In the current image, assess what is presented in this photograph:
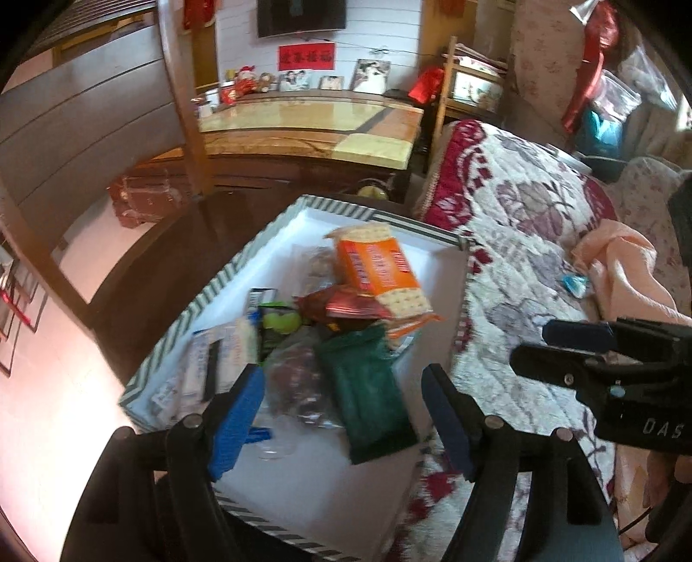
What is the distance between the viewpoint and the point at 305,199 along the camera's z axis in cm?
33.5

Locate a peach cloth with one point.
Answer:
(623, 268)

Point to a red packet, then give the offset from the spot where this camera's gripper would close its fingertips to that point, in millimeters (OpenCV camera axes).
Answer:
(342, 304), offset (0, -30, 42)

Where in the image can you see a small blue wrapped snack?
(575,283)

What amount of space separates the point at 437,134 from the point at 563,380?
1.500m

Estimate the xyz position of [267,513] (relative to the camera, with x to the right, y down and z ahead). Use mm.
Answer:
(-53, 152, 136)

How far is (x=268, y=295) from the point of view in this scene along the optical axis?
10.18 inches

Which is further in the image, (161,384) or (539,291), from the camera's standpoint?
(539,291)

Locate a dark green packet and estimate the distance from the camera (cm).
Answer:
(372, 389), 17.7 cm

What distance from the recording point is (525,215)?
424 mm

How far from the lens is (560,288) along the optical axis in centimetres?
31.0

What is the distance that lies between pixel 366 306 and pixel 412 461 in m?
0.124

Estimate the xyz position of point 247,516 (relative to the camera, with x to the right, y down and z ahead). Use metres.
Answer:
(-0.059, 0.135, 0.115)

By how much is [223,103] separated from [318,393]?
163.3 cm

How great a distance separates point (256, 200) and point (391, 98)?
1.608m

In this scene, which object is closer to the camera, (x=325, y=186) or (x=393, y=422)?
(x=393, y=422)

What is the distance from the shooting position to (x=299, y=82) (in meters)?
1.535

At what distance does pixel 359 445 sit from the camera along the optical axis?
0.549 ft

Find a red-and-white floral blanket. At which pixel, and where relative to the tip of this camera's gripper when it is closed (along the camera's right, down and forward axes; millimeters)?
(519, 242), offset (298, -129, 236)

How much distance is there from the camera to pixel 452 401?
3.23 inches

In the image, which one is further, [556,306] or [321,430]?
[556,306]

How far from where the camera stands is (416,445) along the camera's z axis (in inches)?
6.88

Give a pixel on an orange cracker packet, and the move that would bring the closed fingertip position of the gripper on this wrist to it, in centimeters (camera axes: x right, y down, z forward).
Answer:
(381, 268), offset (3.4, -6.0, 9.4)
